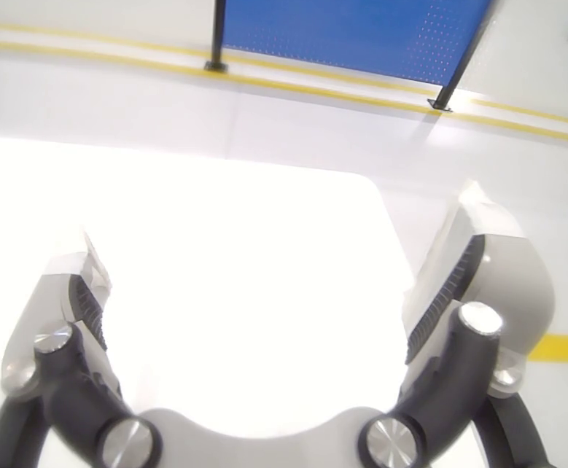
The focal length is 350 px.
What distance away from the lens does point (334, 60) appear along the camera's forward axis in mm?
1985

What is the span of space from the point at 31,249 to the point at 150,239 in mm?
107

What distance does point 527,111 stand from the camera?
221.5cm

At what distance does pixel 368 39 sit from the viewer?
6.188ft

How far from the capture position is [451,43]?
1.898m

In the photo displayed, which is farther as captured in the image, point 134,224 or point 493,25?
point 493,25

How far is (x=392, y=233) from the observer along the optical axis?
414 mm

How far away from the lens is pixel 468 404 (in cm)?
6.8

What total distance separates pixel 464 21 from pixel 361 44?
1.837 feet

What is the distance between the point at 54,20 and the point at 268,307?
7.552ft

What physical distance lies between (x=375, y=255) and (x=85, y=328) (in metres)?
0.333

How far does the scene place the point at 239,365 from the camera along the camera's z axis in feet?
0.924

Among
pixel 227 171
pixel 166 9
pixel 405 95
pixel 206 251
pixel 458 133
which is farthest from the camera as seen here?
pixel 405 95

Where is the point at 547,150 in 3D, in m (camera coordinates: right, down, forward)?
(1.527, -0.480, 2.003)

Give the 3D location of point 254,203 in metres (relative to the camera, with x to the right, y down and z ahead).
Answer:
(-0.036, -0.036, 0.408)

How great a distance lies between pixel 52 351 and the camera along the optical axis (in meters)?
0.076

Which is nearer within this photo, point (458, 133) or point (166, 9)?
point (166, 9)

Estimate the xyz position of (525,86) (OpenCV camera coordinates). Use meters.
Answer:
(1.483, -0.902, 2.088)

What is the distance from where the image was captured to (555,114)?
2220 millimetres

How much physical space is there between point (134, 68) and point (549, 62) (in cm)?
238.0

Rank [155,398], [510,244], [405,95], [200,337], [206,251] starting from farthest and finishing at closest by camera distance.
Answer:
1. [405,95]
2. [206,251]
3. [200,337]
4. [155,398]
5. [510,244]

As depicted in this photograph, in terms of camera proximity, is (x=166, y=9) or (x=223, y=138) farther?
(x=166, y=9)

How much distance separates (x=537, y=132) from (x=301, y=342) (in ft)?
8.233
